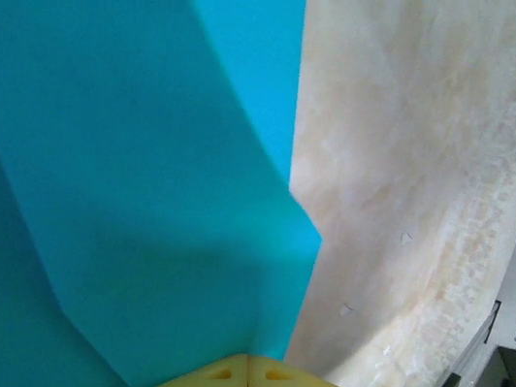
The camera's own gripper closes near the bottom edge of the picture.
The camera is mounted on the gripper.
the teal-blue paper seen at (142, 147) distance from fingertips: 2.4 in
